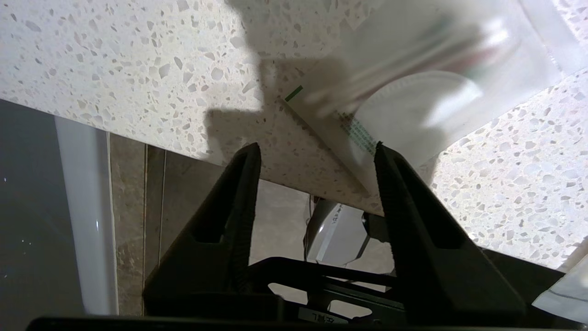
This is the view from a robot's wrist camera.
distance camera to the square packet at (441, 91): 128 millimeters
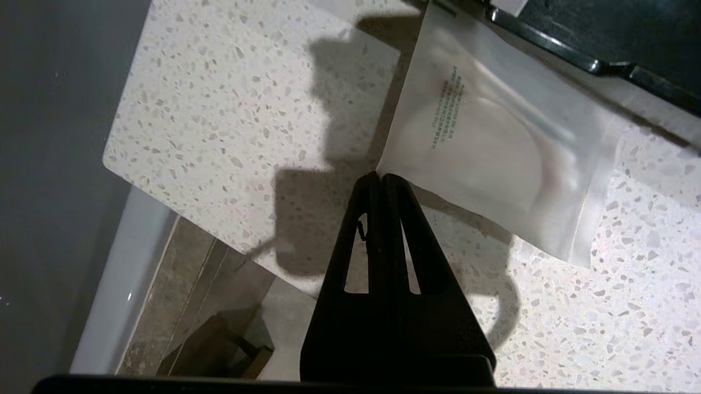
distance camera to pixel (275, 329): 1349 millimeters
